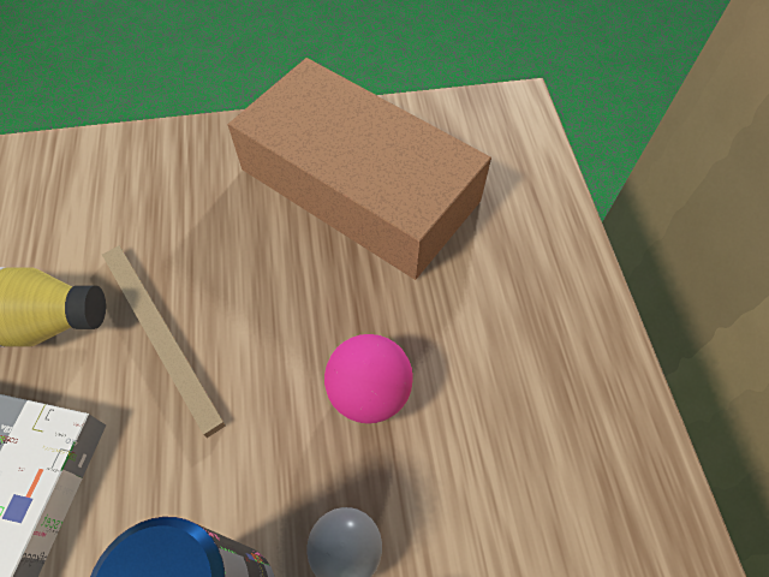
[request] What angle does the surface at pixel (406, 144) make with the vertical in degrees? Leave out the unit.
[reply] 90
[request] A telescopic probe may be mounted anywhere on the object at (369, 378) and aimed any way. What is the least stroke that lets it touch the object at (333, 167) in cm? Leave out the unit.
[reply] 6.6
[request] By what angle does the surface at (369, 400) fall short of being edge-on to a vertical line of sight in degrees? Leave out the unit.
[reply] 41
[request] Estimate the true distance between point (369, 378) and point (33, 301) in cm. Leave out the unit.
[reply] 22.7
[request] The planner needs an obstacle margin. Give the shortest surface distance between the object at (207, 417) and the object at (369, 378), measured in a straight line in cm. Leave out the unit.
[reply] 7.1
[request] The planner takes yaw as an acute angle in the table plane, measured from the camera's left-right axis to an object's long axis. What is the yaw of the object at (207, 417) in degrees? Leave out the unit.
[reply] 54
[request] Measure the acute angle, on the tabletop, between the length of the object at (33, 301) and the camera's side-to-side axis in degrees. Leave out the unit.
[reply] 0
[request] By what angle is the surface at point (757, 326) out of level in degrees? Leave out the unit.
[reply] 90
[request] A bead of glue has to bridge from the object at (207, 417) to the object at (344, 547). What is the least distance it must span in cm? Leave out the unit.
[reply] 9.1
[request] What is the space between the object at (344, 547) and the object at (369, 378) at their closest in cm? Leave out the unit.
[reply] 5.0
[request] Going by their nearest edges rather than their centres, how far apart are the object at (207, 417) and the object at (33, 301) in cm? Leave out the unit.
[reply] 1.4
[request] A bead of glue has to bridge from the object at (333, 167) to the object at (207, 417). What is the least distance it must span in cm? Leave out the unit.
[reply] 11.6
